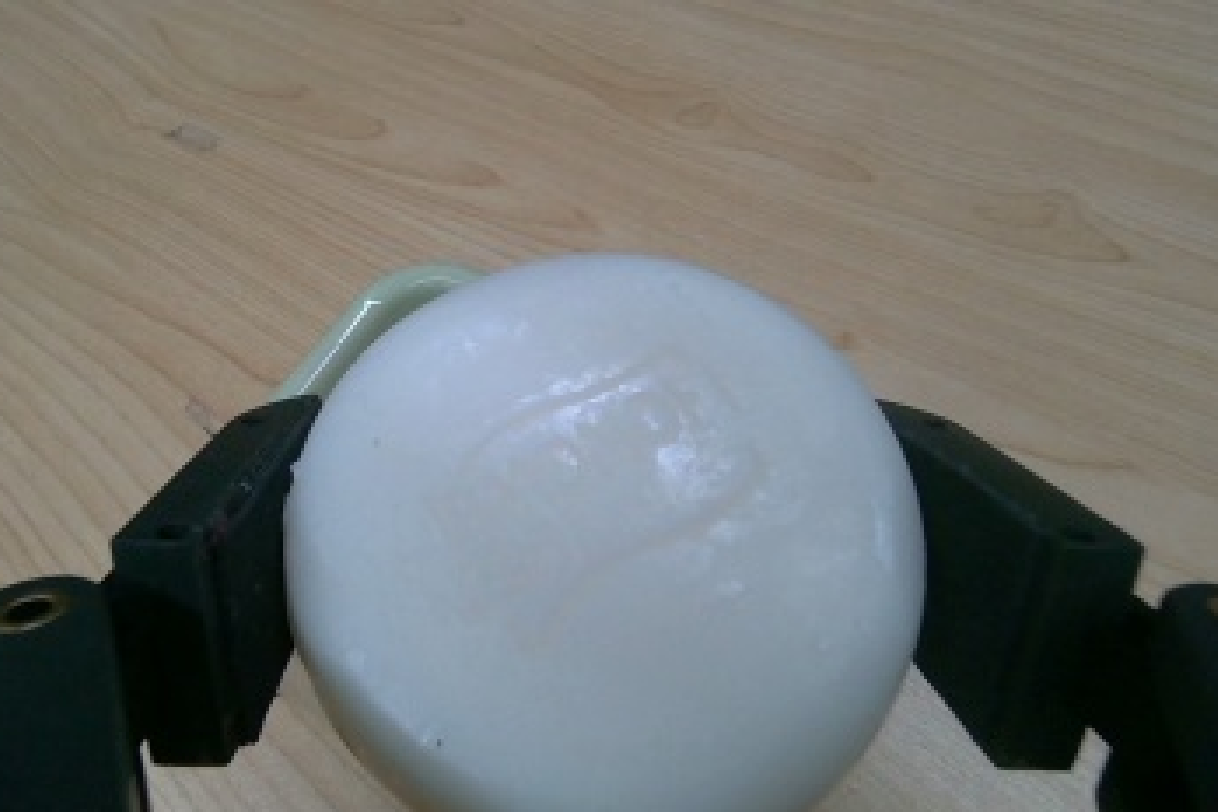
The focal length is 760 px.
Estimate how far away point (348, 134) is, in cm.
26.1
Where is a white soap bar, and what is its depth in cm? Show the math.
Position in the image: (607, 537)
Edge pixels: (288, 547), (922, 547)
Span in pixels = 922 − 288 = 634 px
Physical span ≈ 6.2 cm
Depth = focal length × physical span ÷ span in pixels = 760 × 6.2 ÷ 634 = 7.4 cm
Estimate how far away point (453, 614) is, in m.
0.07
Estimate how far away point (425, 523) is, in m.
0.07
